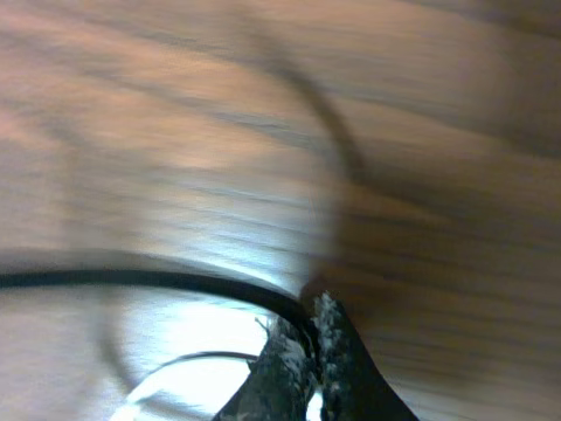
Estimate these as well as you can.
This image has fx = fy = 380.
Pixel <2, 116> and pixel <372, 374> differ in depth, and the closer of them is pixel <372, 374>.
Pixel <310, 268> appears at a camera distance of 10.1 cm.
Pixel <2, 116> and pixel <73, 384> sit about 8.4 cm from each other.
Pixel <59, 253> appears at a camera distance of 11.8 cm.
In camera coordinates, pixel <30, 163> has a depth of 11.8 cm.
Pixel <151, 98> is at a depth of 10.7 cm.
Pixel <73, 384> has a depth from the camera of 12.1 cm.
